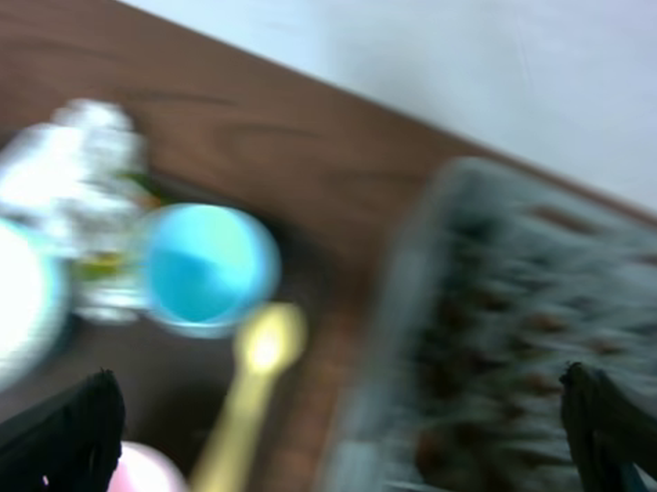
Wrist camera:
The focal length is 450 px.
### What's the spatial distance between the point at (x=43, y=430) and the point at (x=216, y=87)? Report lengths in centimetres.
39.8

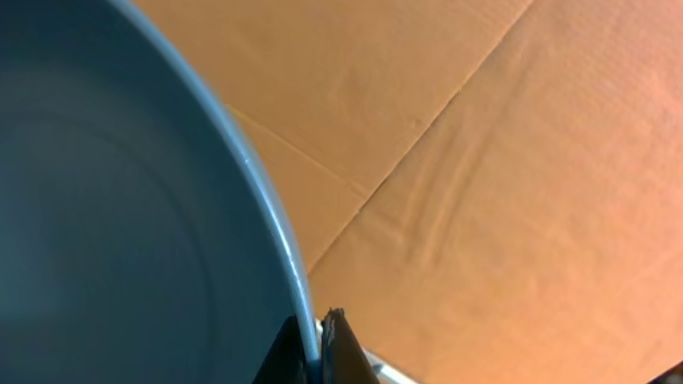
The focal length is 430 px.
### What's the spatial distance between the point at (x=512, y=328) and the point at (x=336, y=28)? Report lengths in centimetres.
39.0

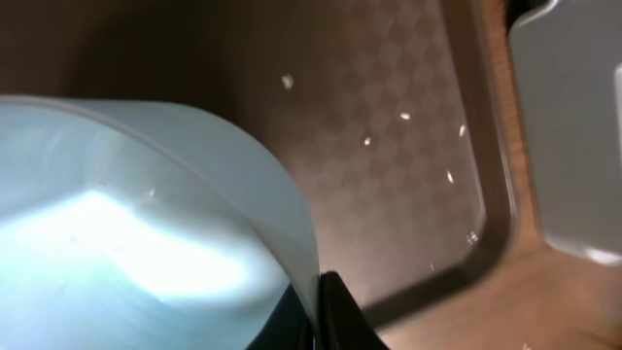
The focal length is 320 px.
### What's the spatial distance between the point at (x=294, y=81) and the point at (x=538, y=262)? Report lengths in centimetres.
22.3

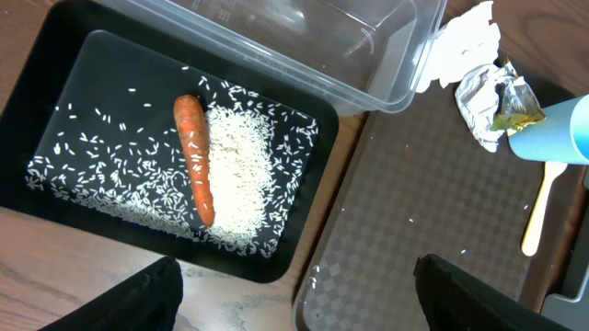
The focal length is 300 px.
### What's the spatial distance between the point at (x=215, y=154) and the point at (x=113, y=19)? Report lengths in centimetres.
15.4

